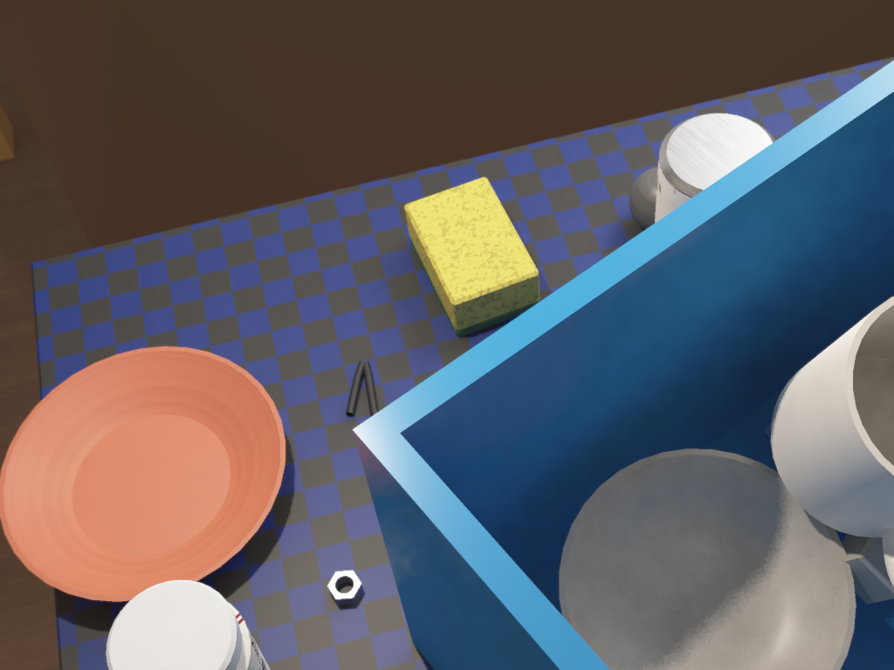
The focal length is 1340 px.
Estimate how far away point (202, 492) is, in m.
0.77
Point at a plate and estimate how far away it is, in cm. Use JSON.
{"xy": [141, 473], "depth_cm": 78.1}
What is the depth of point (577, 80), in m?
1.16
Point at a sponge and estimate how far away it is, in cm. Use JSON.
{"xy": [472, 256], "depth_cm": 81.1}
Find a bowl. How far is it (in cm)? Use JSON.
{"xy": [705, 570], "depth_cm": 64.0}
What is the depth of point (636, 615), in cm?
63.2
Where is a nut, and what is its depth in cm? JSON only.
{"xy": [341, 579], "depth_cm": 73.0}
